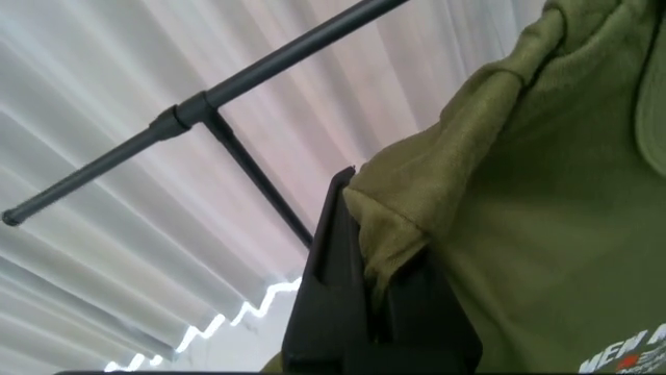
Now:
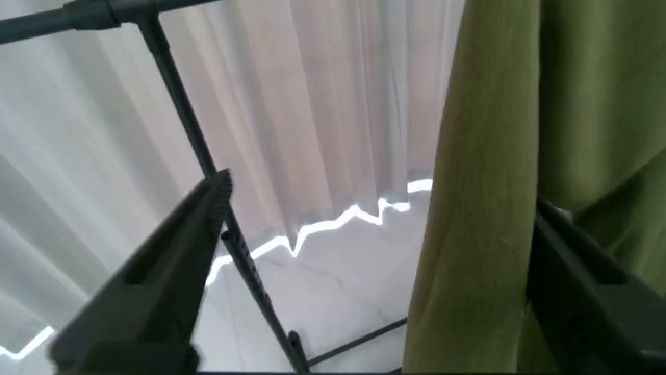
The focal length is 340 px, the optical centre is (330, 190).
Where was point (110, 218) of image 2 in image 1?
[246, 231]
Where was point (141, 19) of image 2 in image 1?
[204, 118]
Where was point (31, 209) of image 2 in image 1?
[191, 230]
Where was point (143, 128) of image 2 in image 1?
[257, 154]
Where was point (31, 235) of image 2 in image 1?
[194, 250]
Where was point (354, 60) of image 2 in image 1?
[450, 43]
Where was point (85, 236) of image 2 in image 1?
[231, 246]
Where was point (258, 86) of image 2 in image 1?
[351, 95]
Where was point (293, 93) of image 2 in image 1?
[388, 93]
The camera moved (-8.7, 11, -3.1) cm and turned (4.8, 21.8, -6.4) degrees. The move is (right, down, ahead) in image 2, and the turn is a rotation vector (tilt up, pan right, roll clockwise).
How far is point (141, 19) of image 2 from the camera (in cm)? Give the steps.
Same point in image 1: (204, 118)
Lens distortion: small
Without the rotation = (204, 118) rotated by (-4.8, -21.8, 6.4) degrees = (38, 108)
Parallax in x = 38 − 141 = -103 px
Pixels from centre = 38 − 330 = -292 px
Depth = (focal length × move right − pixels from centre × move ahead) ÷ parallax = (340 × (-8.7) − (-292) × (-3.1)) ÷ (-103) = (-2958 − 905.2) ÷ (-103) = -3863.2 ÷ (-103) = 37.5 cm
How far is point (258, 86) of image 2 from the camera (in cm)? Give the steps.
Same point in image 1: (351, 95)
Lens distortion: small
Without the rotation = (351, 95) rotated by (-4.8, -21.8, 6.4) degrees = (228, 117)
Parallax in y = 117 − 86 = 31 px
Pixels from centre = 117 − 190 = -73 px
Depth = (focal length × move down − pixels from centre × move ahead) ÷ parallax = (340 × 11 − (-73) × (-3.1)) ÷ 31 = (3740 − 226.3) ÷ 31 = 3513.7 ÷ 31 = 113.3 cm
